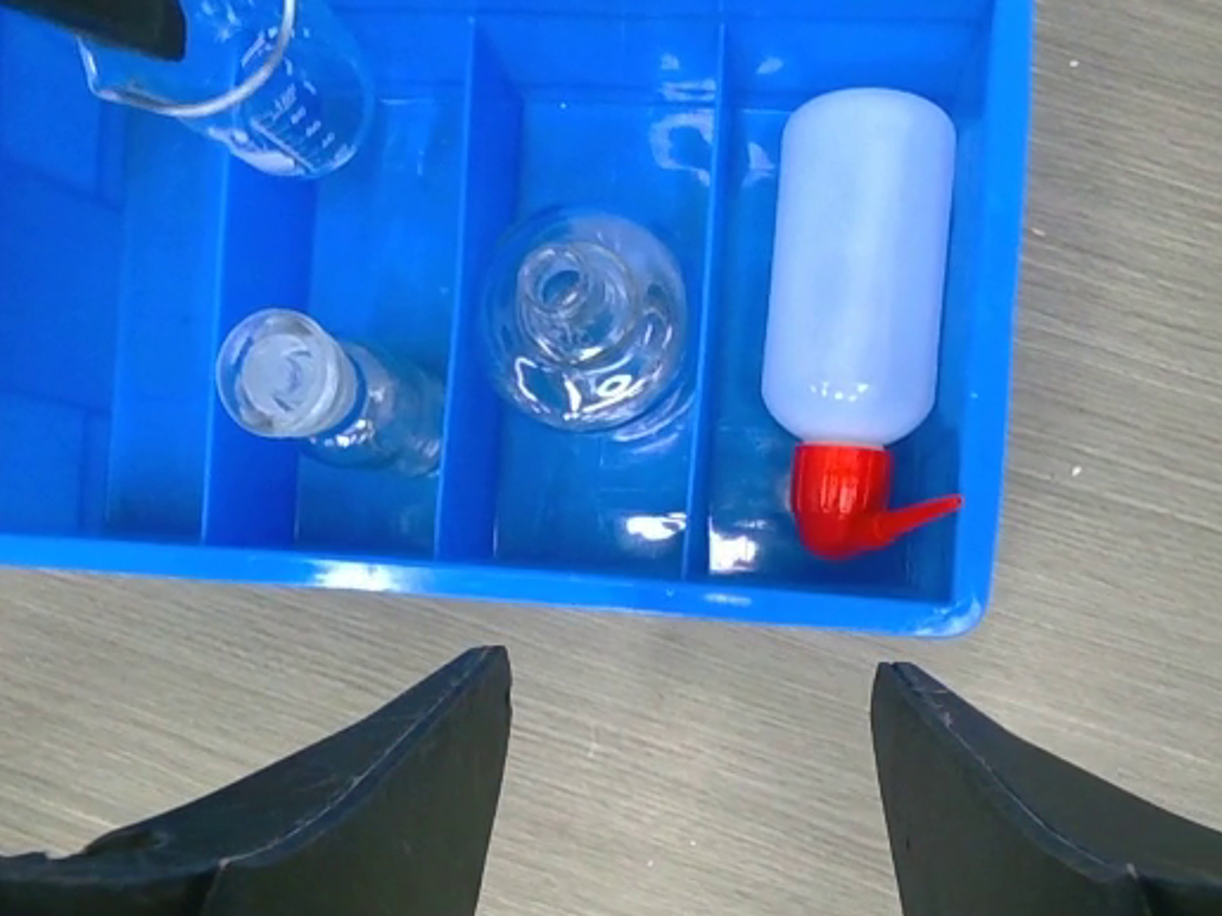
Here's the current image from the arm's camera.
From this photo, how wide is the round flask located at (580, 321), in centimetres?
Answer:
6.6 cm
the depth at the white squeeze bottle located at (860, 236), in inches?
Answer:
11.7 in
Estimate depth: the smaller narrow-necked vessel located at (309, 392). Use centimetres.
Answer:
27.4 cm
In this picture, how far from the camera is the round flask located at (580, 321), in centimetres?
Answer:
29.3 cm
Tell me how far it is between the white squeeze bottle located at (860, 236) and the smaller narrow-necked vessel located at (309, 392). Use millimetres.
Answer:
177 mm
